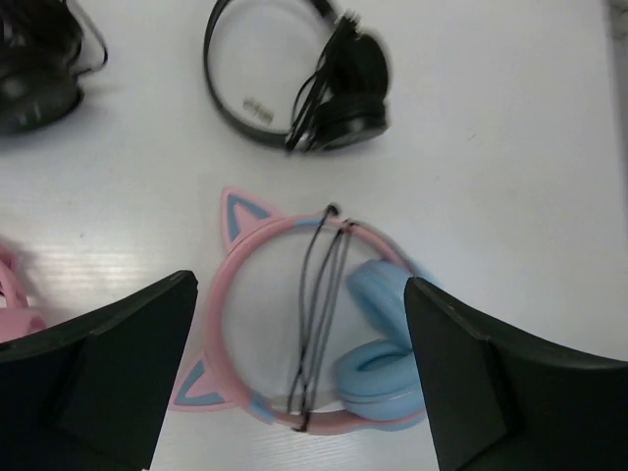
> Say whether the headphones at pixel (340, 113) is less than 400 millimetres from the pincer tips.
Yes.
